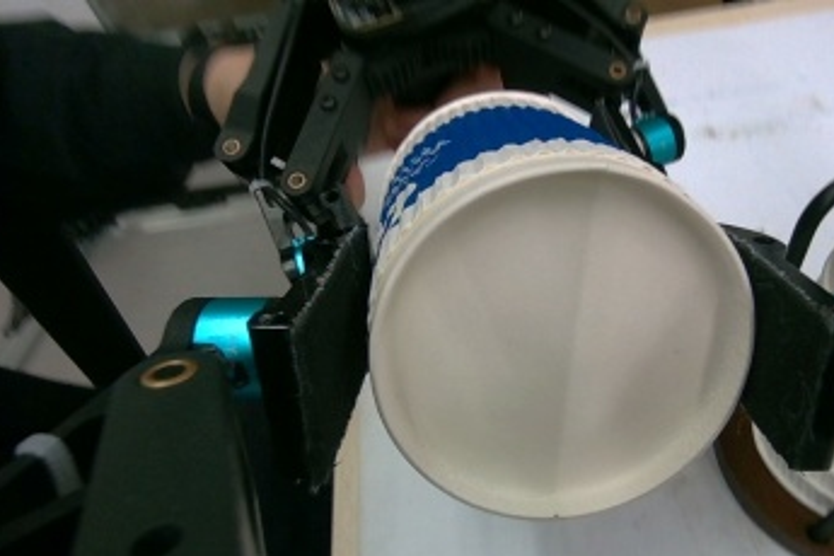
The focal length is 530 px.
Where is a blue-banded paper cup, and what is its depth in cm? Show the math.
Pixel: (629, 356)
Edges: (371, 304), (750, 304)
Apparent span = 750 - 371 = 379 px
Actual span ≈ 6.1 cm
Depth = focal length · actual span / apparent span = 530 · 6.1 / 379 = 8.5 cm
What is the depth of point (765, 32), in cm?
54.5
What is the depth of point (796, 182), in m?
0.374
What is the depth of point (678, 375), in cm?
8.9
